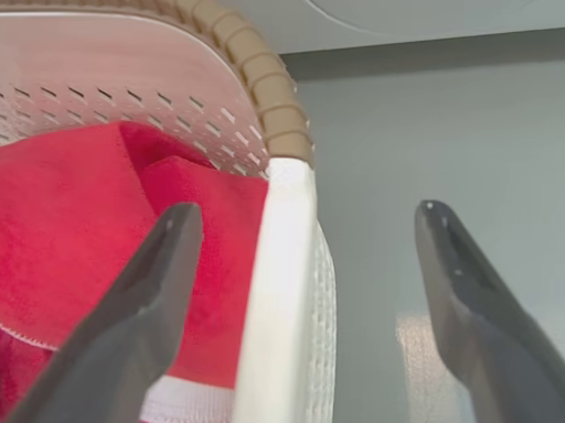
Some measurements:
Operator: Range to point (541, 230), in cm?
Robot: 23 centimetres
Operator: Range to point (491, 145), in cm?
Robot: 25 centimetres
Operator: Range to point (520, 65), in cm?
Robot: 26 centimetres
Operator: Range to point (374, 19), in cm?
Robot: 23 centimetres
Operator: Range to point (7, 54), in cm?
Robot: 21 centimetres
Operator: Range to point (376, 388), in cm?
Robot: 23 centimetres
